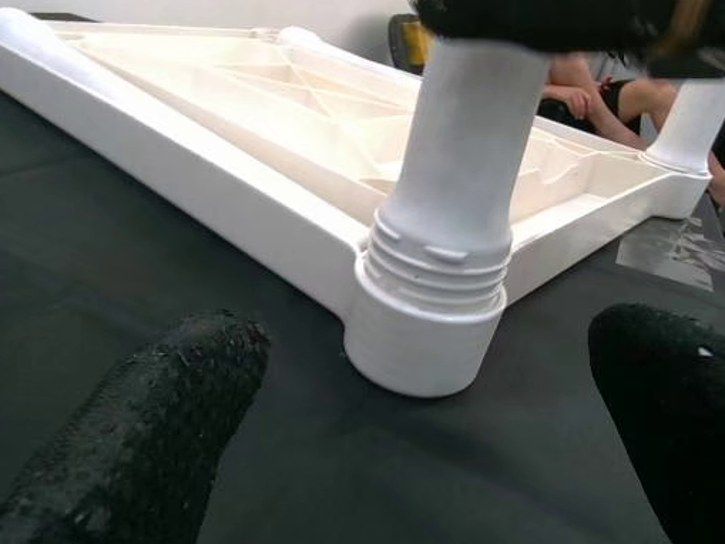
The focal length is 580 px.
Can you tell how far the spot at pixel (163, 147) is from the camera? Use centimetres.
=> about 28.6 cm
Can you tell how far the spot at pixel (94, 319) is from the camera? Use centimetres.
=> about 22.7 cm
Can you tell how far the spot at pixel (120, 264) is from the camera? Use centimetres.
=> about 25.9 cm
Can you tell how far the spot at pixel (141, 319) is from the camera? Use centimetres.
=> about 23.0 cm
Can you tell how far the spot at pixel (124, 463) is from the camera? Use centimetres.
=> about 6.1 cm
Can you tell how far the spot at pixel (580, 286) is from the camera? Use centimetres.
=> about 34.1 cm
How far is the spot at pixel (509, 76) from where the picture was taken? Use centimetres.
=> about 15.6 cm
